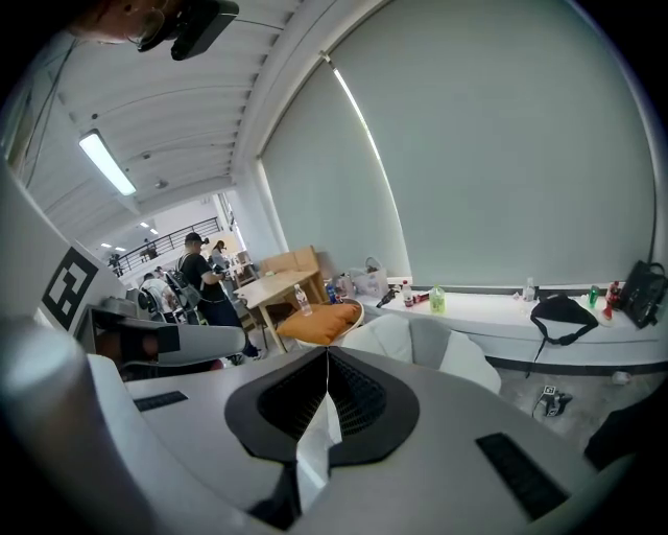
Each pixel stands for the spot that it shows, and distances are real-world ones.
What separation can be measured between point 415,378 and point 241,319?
3.060m

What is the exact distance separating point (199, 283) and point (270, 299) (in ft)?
2.457

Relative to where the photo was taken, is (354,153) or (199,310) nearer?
(354,153)

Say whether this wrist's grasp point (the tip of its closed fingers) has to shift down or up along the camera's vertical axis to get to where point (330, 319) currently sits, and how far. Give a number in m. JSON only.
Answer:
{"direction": "down", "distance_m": 0.267}

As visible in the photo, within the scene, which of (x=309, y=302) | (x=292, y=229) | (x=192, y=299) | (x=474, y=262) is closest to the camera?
(x=474, y=262)

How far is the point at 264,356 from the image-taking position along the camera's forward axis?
1.595 meters

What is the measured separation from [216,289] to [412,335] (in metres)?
1.738

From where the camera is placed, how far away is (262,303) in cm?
129.4

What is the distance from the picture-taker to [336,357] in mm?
94

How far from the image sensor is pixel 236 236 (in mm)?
4218

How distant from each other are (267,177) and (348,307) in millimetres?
2184

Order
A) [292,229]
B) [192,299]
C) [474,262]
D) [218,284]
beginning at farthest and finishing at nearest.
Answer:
[292,229] > [218,284] > [192,299] > [474,262]

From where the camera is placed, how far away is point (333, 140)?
1142 millimetres

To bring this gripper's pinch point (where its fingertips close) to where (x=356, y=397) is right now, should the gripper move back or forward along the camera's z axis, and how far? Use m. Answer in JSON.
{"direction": "back", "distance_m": 0.033}

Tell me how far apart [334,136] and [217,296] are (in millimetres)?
1846

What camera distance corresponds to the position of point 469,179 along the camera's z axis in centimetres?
63.8

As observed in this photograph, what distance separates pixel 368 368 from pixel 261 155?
109.40 inches

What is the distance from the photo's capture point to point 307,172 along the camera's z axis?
150.8 centimetres

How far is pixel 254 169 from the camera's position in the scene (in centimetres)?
198.6

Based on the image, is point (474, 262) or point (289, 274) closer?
point (474, 262)

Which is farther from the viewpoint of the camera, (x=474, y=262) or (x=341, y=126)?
(x=341, y=126)

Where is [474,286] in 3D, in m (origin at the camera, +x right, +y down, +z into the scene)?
(0.911, 0.126, 0.823)

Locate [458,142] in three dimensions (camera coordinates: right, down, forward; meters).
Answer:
(0.677, -0.679, 0.587)

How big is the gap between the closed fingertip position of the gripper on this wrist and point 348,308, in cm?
96.9

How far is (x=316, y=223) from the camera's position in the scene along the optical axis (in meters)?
1.730

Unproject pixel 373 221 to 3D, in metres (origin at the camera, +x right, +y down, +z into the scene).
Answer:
(0.324, -0.386, 1.263)

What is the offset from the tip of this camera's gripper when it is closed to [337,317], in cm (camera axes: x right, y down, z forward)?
(2.8, 25.9, 85.7)
